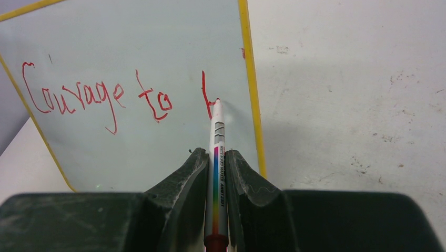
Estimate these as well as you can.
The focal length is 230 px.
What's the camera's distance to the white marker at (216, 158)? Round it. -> around 13 centimetres
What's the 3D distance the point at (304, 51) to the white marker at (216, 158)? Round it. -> around 33 centimetres
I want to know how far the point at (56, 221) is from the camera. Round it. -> around 3 centimetres
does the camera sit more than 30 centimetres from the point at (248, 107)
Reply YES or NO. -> NO
